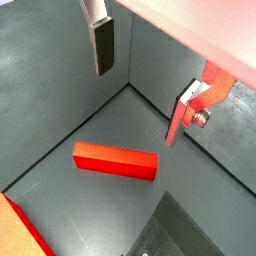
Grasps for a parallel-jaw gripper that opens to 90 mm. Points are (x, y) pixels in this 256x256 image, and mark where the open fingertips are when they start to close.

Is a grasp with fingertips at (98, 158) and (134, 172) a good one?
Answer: No

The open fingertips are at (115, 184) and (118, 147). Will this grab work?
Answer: Yes

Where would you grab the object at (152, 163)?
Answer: [[105, 186], [124, 146]]

